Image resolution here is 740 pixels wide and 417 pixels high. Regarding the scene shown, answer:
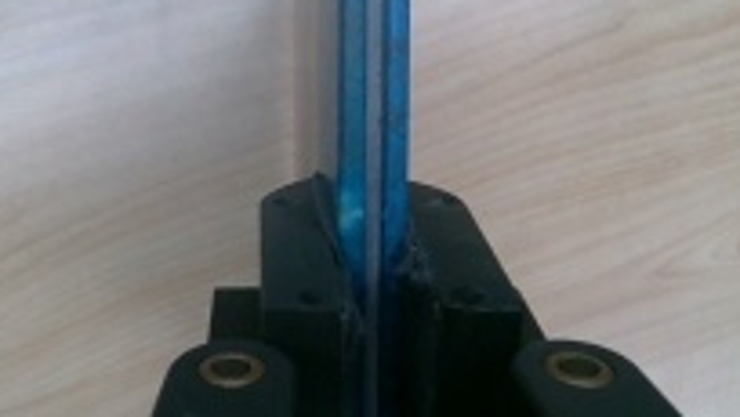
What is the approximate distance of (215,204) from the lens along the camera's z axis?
0.385 m

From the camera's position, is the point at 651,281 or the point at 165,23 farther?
the point at 651,281

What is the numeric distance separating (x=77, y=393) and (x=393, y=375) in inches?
12.74

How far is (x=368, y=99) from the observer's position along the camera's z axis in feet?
0.318

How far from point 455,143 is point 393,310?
31.6cm

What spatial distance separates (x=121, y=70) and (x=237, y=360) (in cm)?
32.8

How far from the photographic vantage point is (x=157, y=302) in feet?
1.252

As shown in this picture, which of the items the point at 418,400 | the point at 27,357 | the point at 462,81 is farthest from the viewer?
the point at 462,81

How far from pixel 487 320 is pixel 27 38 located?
348 mm

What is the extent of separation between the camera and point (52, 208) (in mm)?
371

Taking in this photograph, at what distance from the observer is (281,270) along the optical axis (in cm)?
9.0

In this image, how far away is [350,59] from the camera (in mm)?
97

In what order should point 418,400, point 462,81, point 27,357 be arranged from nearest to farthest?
point 418,400 < point 27,357 < point 462,81

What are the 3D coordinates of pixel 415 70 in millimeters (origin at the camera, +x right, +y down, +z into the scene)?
(21, -69, 403)

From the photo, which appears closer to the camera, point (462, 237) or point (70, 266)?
point (462, 237)

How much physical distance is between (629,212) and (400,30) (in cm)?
35.4

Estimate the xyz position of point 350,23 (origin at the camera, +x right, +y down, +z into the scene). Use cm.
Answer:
(-0.3, -2.2, 9.7)

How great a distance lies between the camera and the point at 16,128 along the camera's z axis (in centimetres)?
36.6

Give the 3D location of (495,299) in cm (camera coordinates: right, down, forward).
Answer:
(1.3, 1.0, 8.5)

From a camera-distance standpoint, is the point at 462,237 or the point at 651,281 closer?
the point at 462,237

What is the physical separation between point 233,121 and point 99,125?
2.58 inches

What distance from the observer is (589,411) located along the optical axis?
7.2 centimetres

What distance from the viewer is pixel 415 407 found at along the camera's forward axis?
0.089 metres
